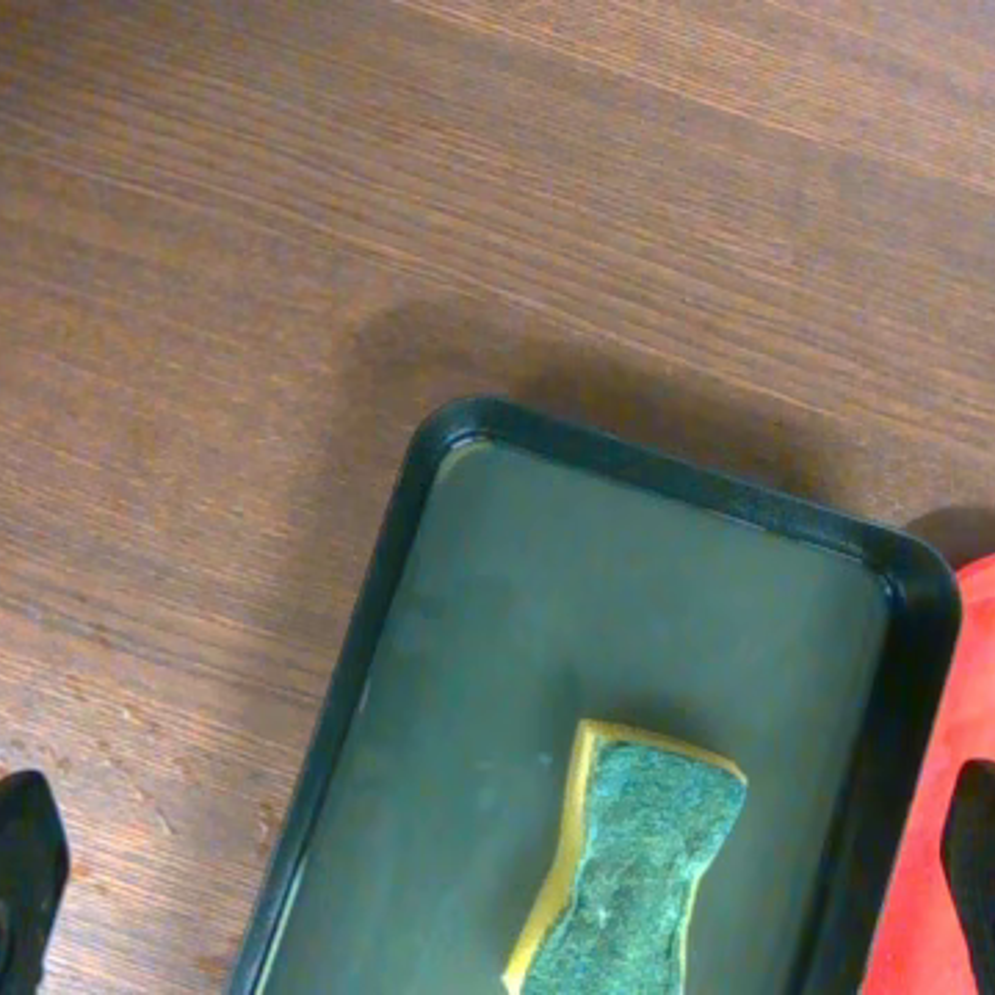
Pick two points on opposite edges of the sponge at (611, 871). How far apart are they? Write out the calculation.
True span ~ 4.6 cm
Opposite edges: (557, 855), (694, 897)
Apparent span = sqrt((694 - 557)**2 + (897 - 855)**2) = 143 px
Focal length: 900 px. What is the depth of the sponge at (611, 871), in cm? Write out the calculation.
Distance from the camera = focal length * true span / apparent span = 900 * 4.6 / 143 = 29.0 cm
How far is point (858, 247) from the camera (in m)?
0.35
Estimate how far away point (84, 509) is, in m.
0.33
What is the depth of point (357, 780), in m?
0.31
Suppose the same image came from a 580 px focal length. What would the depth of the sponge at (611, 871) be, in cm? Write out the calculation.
Distance from the camera = focal length * true span / apparent span = 580 * 4.6 / 143 = 18.7 cm
